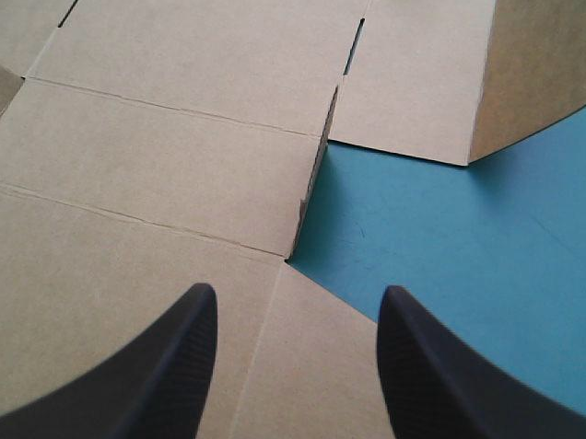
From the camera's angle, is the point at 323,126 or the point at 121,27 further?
the point at 121,27

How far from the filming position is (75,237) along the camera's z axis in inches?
13.32

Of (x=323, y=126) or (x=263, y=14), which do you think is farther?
(x=263, y=14)

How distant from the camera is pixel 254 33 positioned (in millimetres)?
395

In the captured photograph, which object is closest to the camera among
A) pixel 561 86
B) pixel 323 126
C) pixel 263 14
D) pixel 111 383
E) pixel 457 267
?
pixel 111 383

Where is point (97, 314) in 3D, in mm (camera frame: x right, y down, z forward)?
(-133, 64, 315)

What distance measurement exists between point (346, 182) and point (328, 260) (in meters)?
0.06

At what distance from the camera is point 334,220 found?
0.32 meters

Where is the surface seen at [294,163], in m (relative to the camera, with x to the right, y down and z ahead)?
(0.001, -0.042, 0.341)

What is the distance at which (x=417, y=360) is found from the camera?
3.60 inches

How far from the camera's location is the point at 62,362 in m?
0.30

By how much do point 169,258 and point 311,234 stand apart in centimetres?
10.2

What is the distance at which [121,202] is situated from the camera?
0.34 meters

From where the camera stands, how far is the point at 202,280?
31.5cm

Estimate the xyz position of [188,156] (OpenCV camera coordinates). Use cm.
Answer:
(-8.2, -4.9, 35.4)

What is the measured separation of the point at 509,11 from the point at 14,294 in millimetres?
422

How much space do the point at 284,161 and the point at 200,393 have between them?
249 millimetres

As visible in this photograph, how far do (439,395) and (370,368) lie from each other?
213mm

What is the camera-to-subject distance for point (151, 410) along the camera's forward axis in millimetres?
73

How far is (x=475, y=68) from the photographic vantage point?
13.89 inches

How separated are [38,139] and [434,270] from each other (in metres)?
0.33

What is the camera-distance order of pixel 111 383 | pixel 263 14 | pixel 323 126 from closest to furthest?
1. pixel 111 383
2. pixel 323 126
3. pixel 263 14
